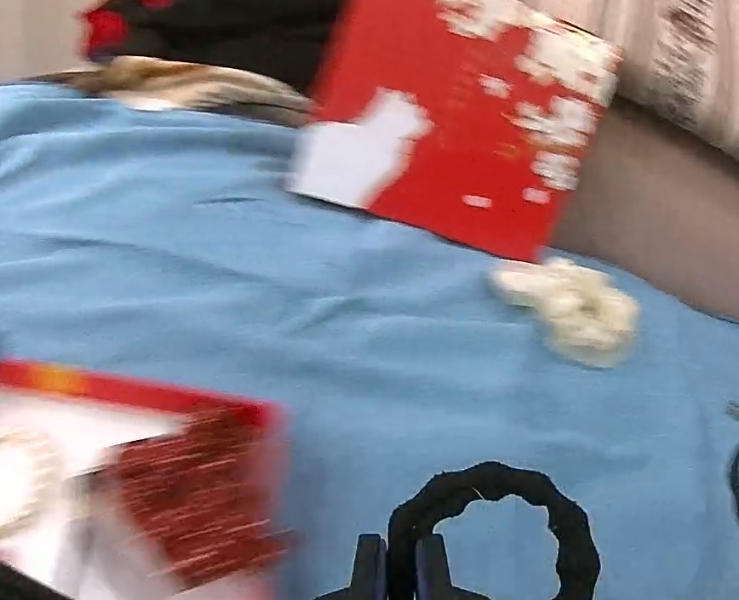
Check whether the camera can see a red box lid. Return a boolean.
Answer: True
Where in the image do you see the blue cloth, and how far from the camera (in cm)? Write 'can't see it' for anything that's not in the picture.
Answer: (151, 271), 35.0 centimetres
Give a pixel on the red-rimmed open box, and its distance along the optical axis in cm. Write 'can't see it' for anything that's not in the picture.
Answer: (7, 518), 19.0 centimetres
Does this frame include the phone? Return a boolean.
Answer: False
